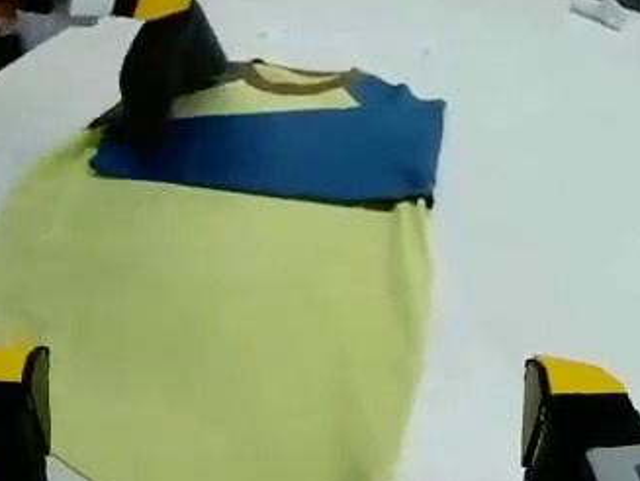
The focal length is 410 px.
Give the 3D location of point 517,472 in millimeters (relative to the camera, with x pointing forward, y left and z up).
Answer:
(170, -102, -122)

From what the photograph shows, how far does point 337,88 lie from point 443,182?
16.4cm

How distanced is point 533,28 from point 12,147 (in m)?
0.784

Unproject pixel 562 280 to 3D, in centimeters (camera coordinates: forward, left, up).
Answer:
(24.6, -16.4, -3.3)

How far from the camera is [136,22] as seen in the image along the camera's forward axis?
624mm

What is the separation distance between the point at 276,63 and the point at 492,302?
1.218 feet

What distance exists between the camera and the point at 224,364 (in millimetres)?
218

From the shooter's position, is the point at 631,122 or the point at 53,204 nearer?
the point at 53,204

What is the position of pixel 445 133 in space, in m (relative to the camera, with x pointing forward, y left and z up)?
(0.357, -0.116, 0.094)

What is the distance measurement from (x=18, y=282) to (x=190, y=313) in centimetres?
14.3

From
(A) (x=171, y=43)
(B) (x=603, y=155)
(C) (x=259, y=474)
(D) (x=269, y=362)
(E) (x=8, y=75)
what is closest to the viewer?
(C) (x=259, y=474)

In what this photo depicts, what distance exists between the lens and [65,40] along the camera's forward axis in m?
0.602

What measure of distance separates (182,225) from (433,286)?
0.177 m

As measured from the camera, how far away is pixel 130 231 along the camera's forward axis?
0.928 feet

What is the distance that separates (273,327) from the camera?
23.4 cm

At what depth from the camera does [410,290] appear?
0.807 feet

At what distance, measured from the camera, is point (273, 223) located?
0.288 m

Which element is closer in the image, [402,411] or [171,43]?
[402,411]

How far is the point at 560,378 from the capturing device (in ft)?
0.288

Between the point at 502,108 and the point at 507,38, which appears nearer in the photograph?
the point at 502,108

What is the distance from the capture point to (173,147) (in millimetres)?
343

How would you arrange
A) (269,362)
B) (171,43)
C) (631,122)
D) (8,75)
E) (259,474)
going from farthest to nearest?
(8,75), (631,122), (171,43), (269,362), (259,474)

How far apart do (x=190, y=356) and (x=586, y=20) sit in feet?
2.902
